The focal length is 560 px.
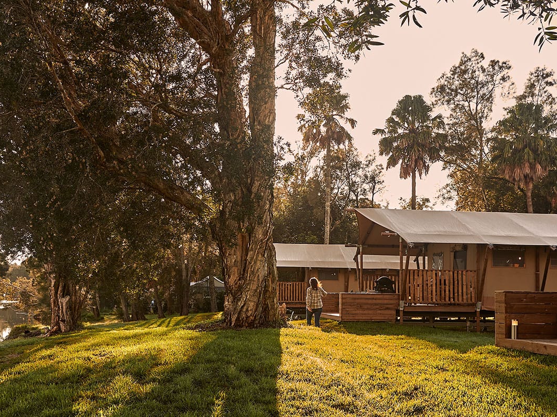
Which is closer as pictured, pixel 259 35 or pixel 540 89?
pixel 259 35

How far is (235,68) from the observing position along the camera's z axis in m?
12.7

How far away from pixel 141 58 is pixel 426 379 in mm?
9158

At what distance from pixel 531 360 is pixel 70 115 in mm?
8884

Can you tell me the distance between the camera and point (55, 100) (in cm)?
1064

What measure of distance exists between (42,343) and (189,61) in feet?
24.0

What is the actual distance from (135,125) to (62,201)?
2.21m

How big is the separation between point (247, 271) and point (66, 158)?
463cm

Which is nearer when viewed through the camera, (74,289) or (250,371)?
(250,371)

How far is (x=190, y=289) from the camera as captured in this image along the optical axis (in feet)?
116

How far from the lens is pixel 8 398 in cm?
642

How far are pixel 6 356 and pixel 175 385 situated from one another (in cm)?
520

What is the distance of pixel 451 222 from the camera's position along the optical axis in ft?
58.4

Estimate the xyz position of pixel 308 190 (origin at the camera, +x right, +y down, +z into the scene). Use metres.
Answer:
(2.46, -1.46, 46.09)

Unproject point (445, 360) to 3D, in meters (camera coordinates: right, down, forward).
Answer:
(2.48, 2.26, 8.28)

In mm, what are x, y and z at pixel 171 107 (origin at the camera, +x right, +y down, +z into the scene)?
(-2333, -2208, 12094)

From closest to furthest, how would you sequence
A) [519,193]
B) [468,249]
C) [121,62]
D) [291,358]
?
[291,358]
[121,62]
[468,249]
[519,193]

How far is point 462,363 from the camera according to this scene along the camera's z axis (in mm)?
7969

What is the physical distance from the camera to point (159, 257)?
15.2 meters

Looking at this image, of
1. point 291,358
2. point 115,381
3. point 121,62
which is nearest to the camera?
point 115,381

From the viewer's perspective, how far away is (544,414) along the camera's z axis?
5449 millimetres

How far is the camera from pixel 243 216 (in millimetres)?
11930

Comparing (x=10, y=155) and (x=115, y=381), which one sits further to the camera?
(x=10, y=155)
